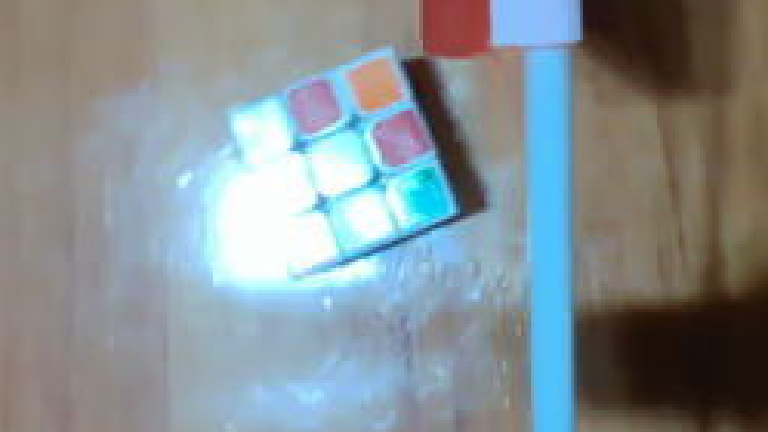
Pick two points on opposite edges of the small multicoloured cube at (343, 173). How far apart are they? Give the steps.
Real span ≈ 5.8 cm
Opposite edges: (305, 80), (376, 252)
Apparent span = sqrt((376 - 305)^2 + (252 - 80)^2) = 186 px
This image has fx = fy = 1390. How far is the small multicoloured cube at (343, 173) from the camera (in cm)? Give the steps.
Distance = focal length * real span / apparent span = 1390 * 5.8 / 186 = 43.3 cm
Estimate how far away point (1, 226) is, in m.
0.490
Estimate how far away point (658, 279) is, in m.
0.459
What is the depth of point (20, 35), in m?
0.491
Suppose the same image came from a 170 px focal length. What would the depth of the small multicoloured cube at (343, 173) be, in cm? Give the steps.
Distance = focal length * real span / apparent span = 170 * 5.8 / 186 = 5.3 cm
